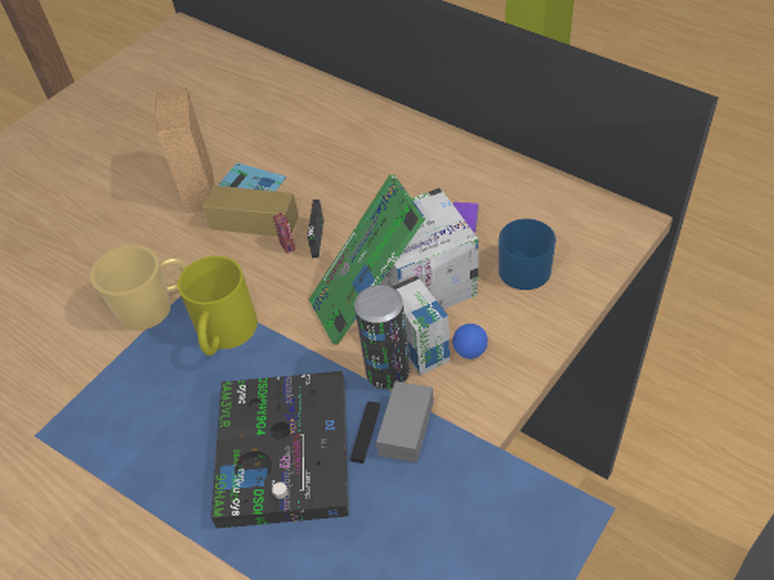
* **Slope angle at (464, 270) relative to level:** 90 deg
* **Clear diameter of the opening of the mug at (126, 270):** 2.9 inches
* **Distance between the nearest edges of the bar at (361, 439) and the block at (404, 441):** 0.5 inches
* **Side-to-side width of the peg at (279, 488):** 0.6 inches
